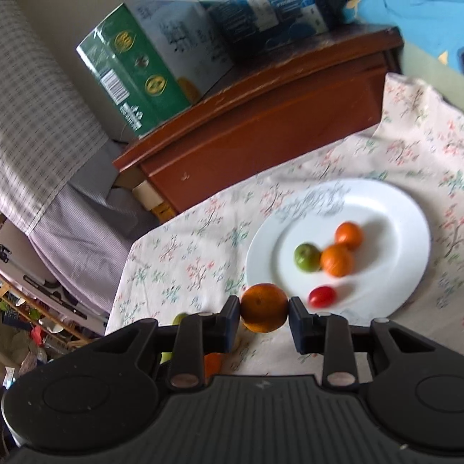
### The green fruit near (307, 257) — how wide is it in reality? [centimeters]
2.5 cm

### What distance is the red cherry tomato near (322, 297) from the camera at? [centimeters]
23.1 cm

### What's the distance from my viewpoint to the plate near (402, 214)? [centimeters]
25.4 cm

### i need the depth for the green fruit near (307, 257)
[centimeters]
25.4 cm

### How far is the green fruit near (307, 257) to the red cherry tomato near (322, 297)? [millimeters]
43 mm

